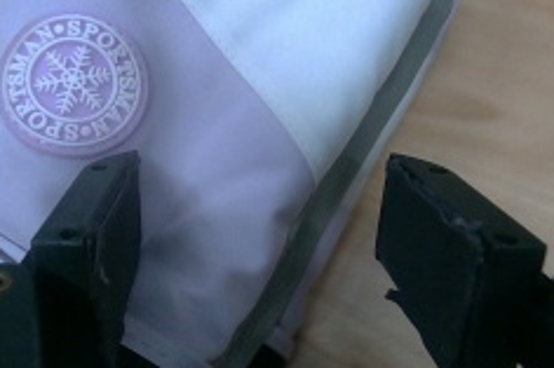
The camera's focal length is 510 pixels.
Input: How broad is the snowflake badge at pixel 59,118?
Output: 2.7 centimeters.
